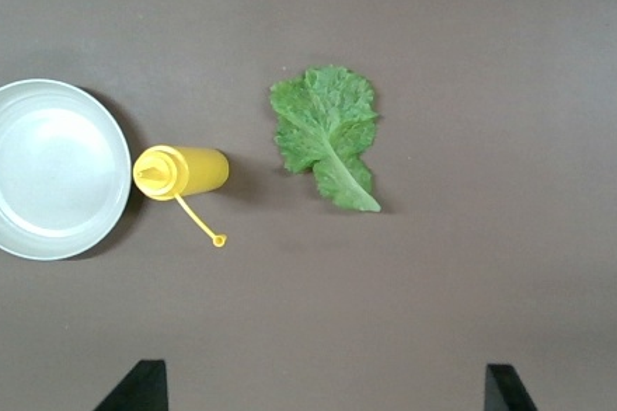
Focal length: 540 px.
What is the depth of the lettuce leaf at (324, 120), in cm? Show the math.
True span: about 13.9 cm
Endpoints: (323, 68), (327, 197)
Span in pixels = sqrt((327 - 323)^2 + (197 - 68)^2) = 129 px
Distance from the camera = focal length * true span / span in pixels = 540 * 13.9 / 129 = 58.2 cm
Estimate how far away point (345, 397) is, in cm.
61.9
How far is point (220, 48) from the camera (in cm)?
59.9
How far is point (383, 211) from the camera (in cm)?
60.5
